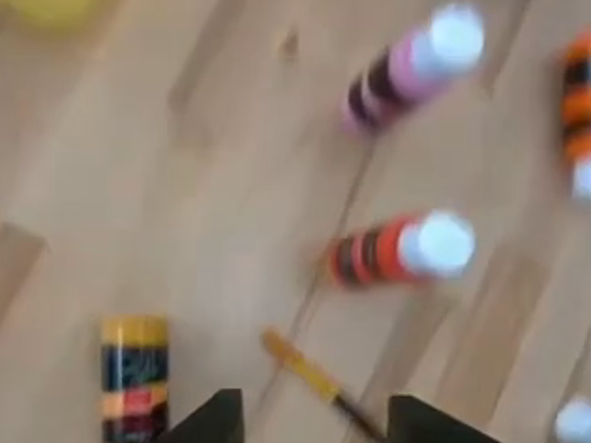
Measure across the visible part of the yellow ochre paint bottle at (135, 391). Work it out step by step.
Physical size ≈ 3.0 cm
Opposite edges: (104, 391), (166, 391)
Apparent size = 166 - 104 = 62 px
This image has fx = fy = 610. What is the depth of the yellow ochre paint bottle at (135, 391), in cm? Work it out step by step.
Depth = focal length · physical size / apparent size = 610 · 3.0 / 62 = 29.5 cm
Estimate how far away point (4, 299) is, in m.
0.31
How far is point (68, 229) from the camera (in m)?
0.32
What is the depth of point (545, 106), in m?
0.39
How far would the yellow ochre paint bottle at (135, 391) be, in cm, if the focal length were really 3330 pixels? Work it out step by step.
Depth = focal length · physical size / apparent size = 3330 · 3.0 / 62 = 161.1 cm
